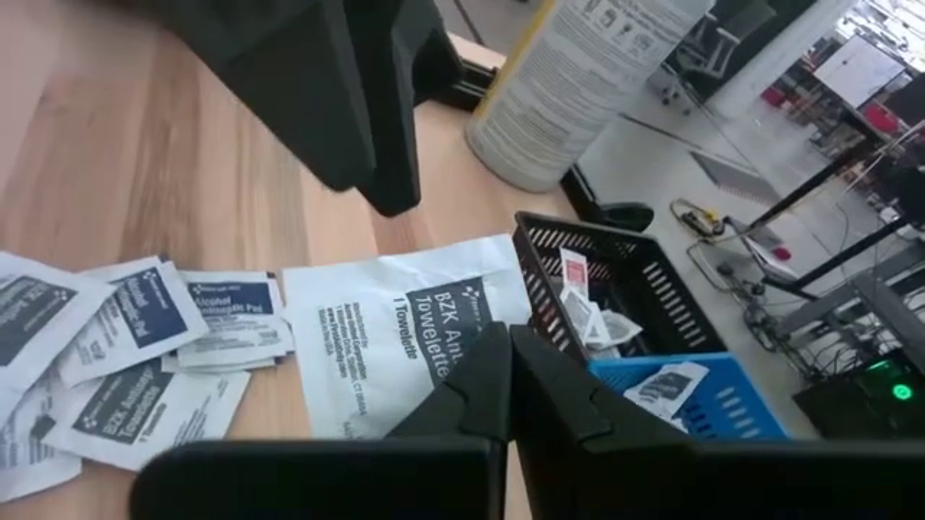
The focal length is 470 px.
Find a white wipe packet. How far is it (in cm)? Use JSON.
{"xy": [390, 315], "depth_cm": 10.9}
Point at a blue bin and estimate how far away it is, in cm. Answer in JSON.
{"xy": [724, 412], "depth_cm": 31.6}
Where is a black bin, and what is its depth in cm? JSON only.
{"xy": [638, 288], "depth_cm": 38.9}
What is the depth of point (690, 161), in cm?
395.3
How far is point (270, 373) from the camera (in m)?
0.213
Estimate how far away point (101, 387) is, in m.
0.175
